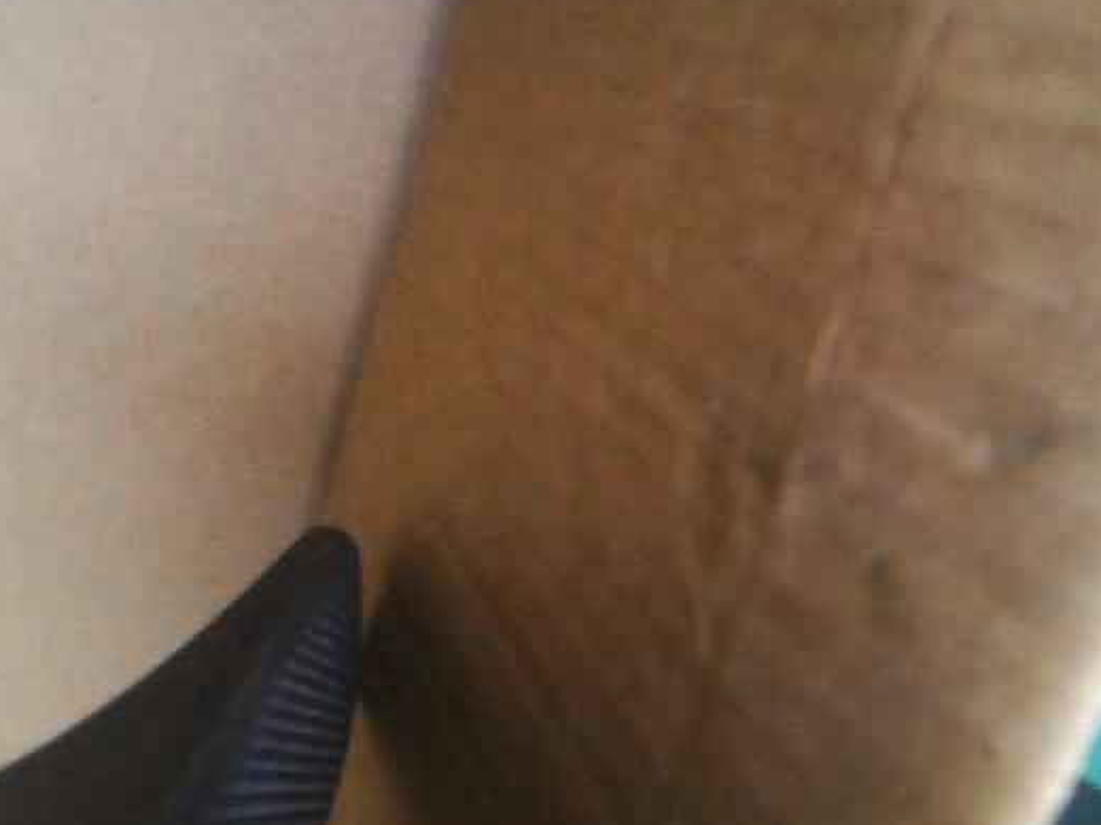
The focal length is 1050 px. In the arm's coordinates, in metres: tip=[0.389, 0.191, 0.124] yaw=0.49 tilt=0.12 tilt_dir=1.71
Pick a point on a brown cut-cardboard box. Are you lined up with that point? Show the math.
Brown cut-cardboard box: at (713, 378)
Where the gripper would land: (541, 605)
Gap right in the picture ≈ 0.010 m
Gap up in the picture ≈ 0.039 m
Picture right, in the arm's axes = (cos(yaw), sin(yaw)) = (cos(0.49), sin(0.49)) = (0.882, 0.471)
Picture up, in the arm's axes = (-sin(yaw), cos(yaw)) = (-0.471, 0.882)
Move = gap right × picture right + gap up × picture up = 0.010 × (0.882, 0.471) + 0.039 × (-0.471, 0.882) = (-0.010, 0.039) m
Goal = tip + move = (0.389, 0.191) + (-0.010, 0.039) = (0.379, 0.230) m
Length of the move = √((-0.010)² + 0.039²) = 0.040 m
Lined up (within 0.02 m)? 0.040 ≥ 0.02, so no
